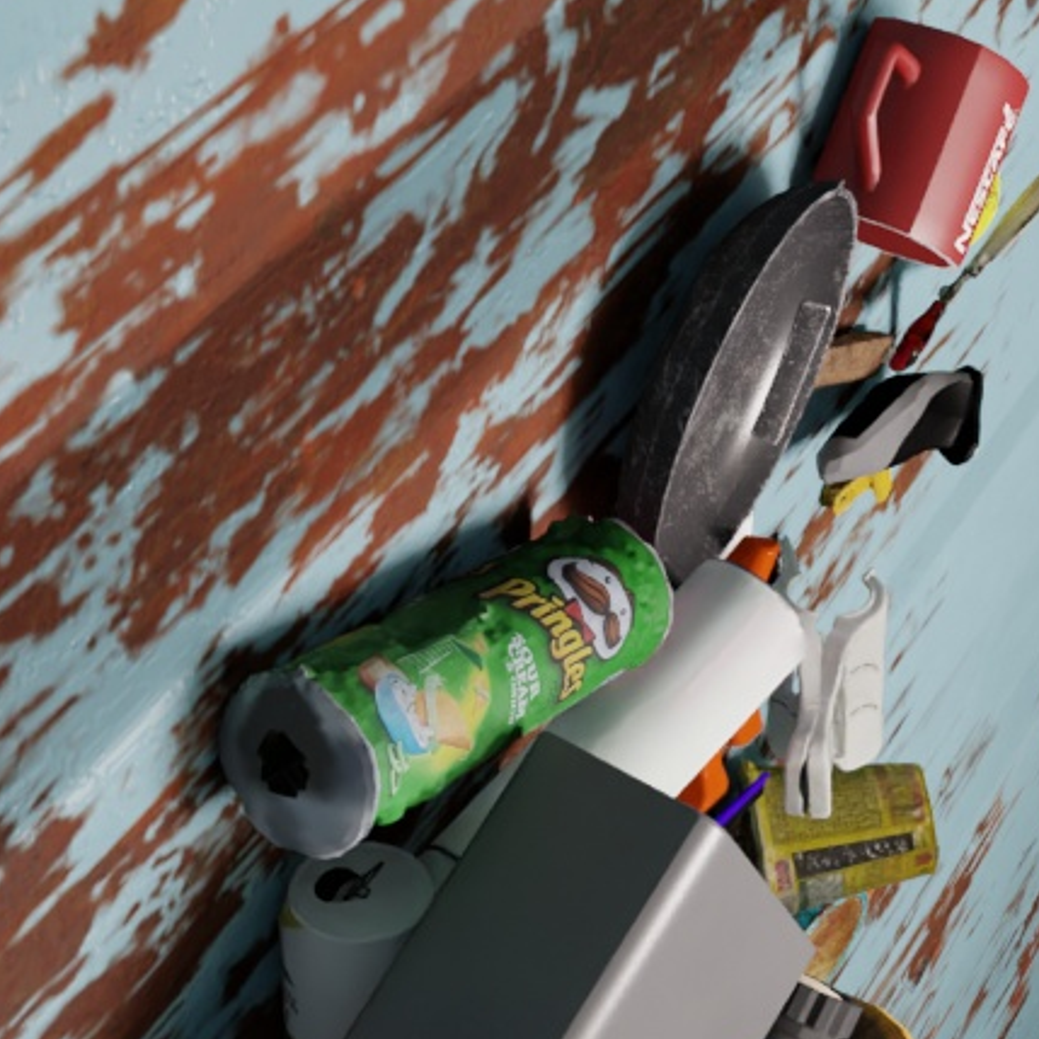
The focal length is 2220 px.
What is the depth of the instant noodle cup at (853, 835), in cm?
132.3
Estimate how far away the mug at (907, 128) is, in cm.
108.3
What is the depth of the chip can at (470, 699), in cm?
87.3
